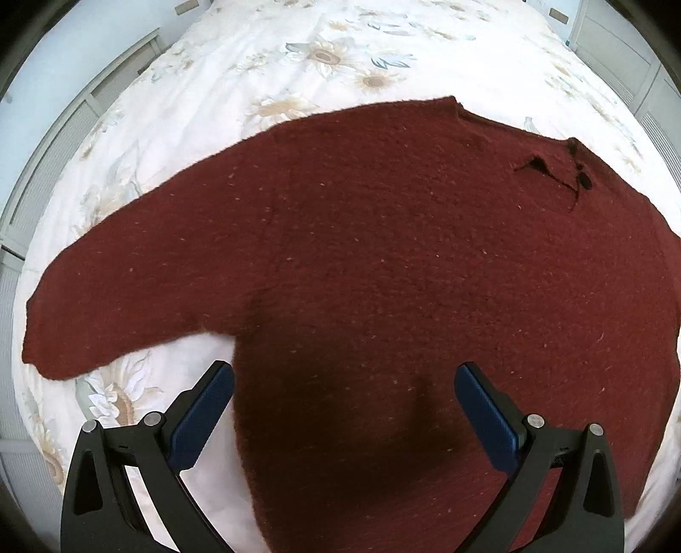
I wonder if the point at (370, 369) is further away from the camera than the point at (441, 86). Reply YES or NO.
NO.
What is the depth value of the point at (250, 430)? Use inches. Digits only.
5
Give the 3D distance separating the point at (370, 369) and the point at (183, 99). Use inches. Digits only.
17
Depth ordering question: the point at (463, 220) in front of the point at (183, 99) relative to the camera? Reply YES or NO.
YES.
